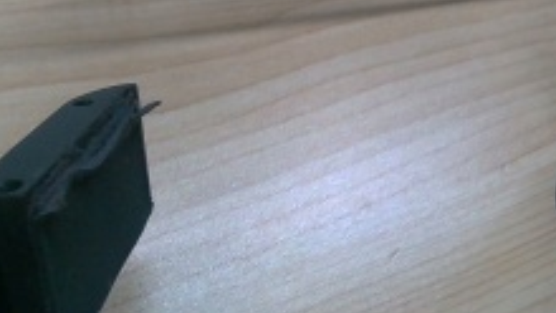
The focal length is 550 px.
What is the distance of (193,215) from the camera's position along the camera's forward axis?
137 millimetres

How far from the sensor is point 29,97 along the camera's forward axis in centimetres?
14.4

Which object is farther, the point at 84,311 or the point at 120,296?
the point at 120,296

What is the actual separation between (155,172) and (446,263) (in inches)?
3.11

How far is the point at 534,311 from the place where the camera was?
0.142 m

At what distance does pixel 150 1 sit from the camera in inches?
6.63

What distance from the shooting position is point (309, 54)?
17.1cm

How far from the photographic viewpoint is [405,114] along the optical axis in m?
0.167

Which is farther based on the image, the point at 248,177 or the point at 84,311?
the point at 248,177

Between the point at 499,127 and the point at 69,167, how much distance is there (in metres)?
0.138

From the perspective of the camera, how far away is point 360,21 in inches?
7.22

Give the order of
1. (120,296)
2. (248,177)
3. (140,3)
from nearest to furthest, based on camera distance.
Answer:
(120,296) < (248,177) < (140,3)

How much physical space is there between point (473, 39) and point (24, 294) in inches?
6.60

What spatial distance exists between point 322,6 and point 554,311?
117 millimetres

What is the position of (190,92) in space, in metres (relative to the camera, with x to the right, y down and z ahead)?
(-0.024, -0.018, 0.155)

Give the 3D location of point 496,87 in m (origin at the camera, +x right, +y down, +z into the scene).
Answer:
(0.075, -0.024, 0.182)

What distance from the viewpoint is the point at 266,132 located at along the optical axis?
0.503ft

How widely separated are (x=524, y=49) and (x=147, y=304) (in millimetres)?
157

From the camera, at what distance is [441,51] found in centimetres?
18.5

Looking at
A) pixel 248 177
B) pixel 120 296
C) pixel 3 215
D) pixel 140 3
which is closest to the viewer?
pixel 3 215

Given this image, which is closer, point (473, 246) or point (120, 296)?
point (120, 296)

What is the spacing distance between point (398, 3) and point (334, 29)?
0.099 feet

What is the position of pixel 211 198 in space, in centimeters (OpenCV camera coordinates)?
(-1.6, 1.0, 14.0)
